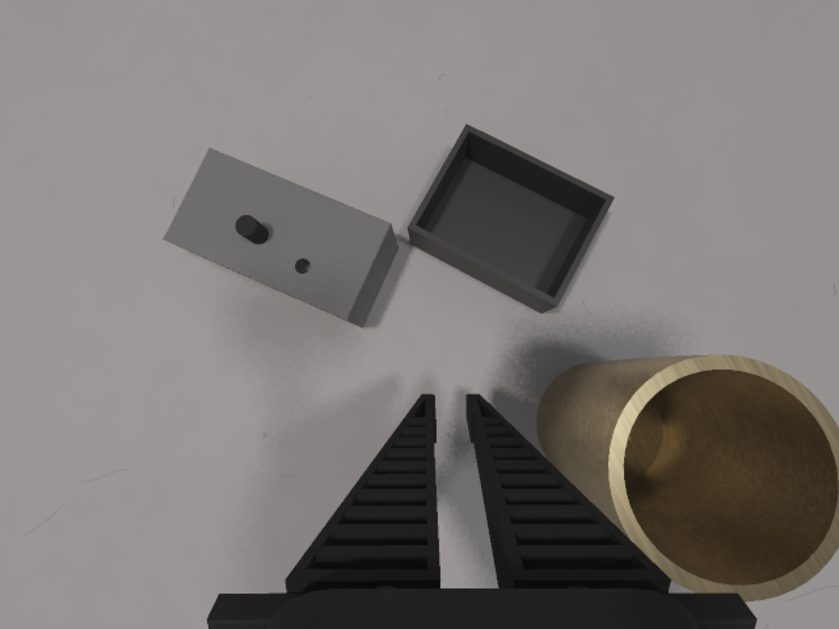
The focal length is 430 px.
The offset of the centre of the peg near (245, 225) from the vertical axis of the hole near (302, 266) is 25mm.
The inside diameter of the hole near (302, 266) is 7mm.
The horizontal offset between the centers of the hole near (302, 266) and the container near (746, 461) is 160mm.
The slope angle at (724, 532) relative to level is 89°.
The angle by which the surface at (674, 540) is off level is 89°.
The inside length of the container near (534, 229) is 73mm.
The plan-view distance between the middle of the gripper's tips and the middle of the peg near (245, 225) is 111mm.
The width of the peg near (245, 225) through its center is 9mm.
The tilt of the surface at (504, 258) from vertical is 90°.
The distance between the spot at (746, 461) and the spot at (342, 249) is 176mm.
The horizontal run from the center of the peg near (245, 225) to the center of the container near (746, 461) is 184mm.
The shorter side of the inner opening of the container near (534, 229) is 53mm.
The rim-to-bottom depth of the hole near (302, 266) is 11mm.
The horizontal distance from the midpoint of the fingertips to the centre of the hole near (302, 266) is 86mm.
